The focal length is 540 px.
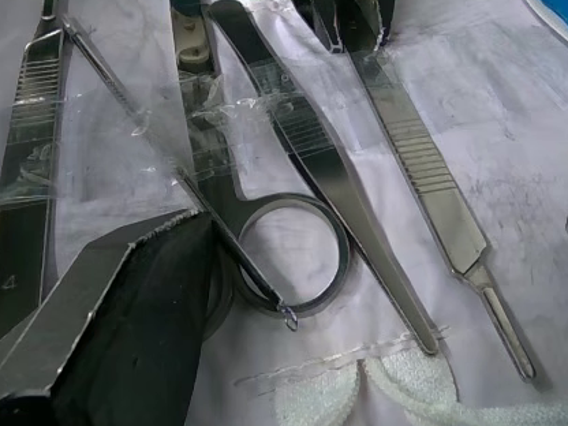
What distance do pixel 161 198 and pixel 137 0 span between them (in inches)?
3.01

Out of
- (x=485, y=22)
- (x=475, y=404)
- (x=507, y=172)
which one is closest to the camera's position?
(x=475, y=404)

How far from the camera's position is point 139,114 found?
0.414ft

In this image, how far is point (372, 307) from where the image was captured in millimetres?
97

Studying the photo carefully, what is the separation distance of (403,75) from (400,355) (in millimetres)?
71

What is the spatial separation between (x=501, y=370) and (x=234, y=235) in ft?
0.18

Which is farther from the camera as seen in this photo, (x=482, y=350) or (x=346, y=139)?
(x=346, y=139)

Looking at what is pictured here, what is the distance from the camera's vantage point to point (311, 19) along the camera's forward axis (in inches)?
5.49

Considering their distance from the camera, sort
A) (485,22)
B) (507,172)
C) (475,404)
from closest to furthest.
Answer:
(475,404) < (507,172) < (485,22)

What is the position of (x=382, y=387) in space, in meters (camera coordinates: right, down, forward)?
(0.016, 0.029, 0.088)

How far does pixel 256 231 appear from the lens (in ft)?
0.35

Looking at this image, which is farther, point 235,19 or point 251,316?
point 235,19

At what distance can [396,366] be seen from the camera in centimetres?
9.0

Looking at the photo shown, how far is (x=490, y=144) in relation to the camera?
113 millimetres

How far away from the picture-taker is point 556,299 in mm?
92

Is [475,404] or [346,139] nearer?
[475,404]

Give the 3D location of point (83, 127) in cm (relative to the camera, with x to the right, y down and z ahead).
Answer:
(-4.5, -2.0, 12.5)

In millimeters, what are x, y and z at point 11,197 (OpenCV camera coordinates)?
(-55, -3, 113)

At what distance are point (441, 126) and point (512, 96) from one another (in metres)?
0.02

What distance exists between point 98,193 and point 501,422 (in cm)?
8.7

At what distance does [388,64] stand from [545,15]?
0.05m

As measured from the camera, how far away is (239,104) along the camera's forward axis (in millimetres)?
128

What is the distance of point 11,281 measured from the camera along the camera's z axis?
10.1 cm
